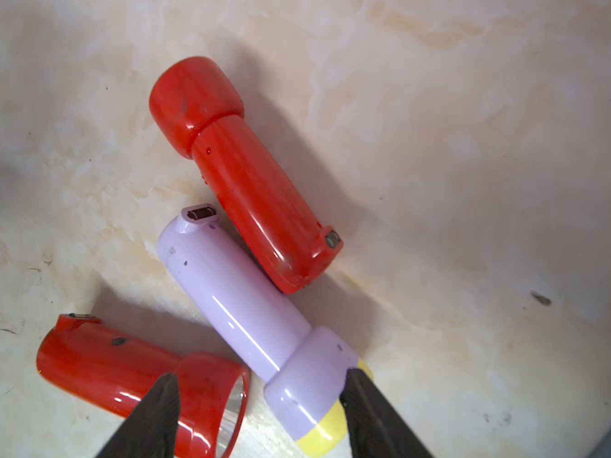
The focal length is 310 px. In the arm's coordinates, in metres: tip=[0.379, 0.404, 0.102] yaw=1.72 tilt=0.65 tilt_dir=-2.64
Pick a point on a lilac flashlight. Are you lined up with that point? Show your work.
Lilac flashlight: pixel (301, 358)
Where the gripper would land if lowered straight down: (288, 355)
Gap right in the picture ≈ 0.005 m
Gap up in the picture ≈ -0.001 m
Picture right, in the arm's axes = (cos(yaw), sin(yaw)) = (cos(1.72), sin(1.72)) = (-0.149, 0.989)
Picture up, in the arm's axes = (-sin(yaw), cos(yaw)) = (-0.989, -0.149)
Move = gap right · picture right + gap up · picture up = 0.005 · (-0.149, 0.989) + (-0.001) · (-0.989, -0.149) = (0.000, 0.005) m
Target = tip + move = (0.379, 0.404) + (0.000, 0.005) = (0.379, 0.409) m
Length of the move = √(0.000² + 0.005²) = 0.005 m
Lined up (within 0.02 m)? 0.005 < 0.02, so yes
